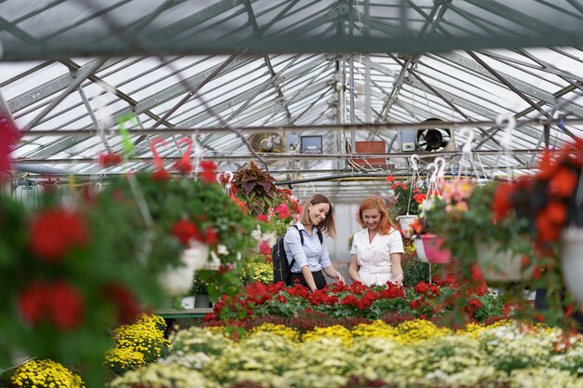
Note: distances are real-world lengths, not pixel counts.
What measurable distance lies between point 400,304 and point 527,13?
2158 mm

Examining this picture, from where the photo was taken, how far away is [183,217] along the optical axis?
2740 millimetres

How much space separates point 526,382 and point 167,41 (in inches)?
76.2

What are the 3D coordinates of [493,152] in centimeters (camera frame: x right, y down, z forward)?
(203, -42, 866)

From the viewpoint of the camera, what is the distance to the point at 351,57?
10680 millimetres

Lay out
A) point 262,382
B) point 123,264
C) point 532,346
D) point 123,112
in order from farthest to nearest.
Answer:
point 123,112 → point 532,346 → point 262,382 → point 123,264

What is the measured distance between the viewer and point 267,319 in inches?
186

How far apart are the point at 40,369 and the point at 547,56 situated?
5677 millimetres

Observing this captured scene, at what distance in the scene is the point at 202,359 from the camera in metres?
3.58

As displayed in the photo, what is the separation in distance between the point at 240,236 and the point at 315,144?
913 centimetres

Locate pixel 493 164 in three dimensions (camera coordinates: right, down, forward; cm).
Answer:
(394, -58, 1683)

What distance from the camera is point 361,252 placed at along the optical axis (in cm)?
635

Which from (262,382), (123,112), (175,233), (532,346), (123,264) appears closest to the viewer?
(123,264)

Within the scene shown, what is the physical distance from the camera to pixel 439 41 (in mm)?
3430

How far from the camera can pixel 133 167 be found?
12.5 metres

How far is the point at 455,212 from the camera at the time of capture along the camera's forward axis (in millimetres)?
2961

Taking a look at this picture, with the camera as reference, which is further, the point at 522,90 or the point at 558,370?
the point at 522,90

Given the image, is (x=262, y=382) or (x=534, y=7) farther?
(x=534, y=7)

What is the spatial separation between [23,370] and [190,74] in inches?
168

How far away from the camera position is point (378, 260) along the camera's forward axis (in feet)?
20.9

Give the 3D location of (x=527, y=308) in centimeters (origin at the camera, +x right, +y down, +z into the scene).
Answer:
(94, 46, 342)

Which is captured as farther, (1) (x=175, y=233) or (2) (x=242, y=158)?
(2) (x=242, y=158)

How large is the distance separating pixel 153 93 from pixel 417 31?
6.47 meters
